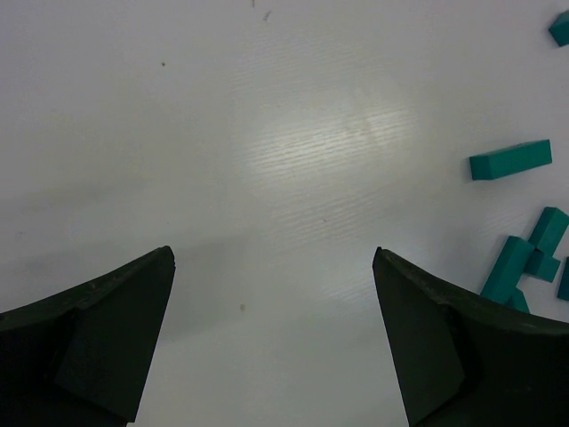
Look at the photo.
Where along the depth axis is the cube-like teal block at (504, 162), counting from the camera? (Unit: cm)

around 33.2 centimeters

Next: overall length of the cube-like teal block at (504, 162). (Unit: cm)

around 8.1 centimeters

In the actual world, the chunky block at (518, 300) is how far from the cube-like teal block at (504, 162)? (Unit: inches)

around 5.9 inches

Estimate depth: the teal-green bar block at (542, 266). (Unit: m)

around 0.355 meters

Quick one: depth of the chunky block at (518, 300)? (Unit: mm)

around 367 millimeters

